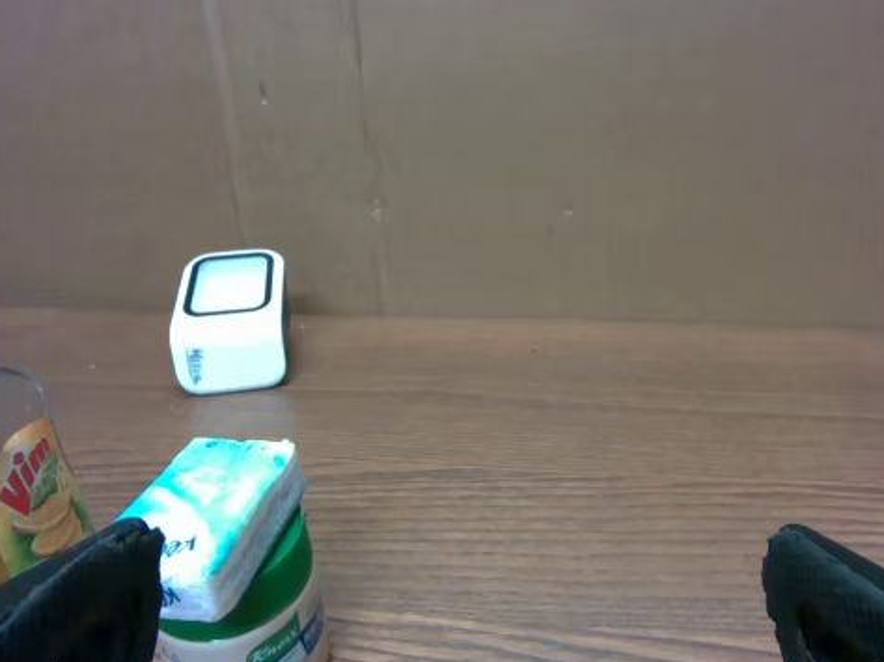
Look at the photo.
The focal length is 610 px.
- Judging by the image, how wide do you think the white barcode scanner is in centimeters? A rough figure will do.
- 9 cm
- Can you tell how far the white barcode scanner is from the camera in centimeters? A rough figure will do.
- 49 cm
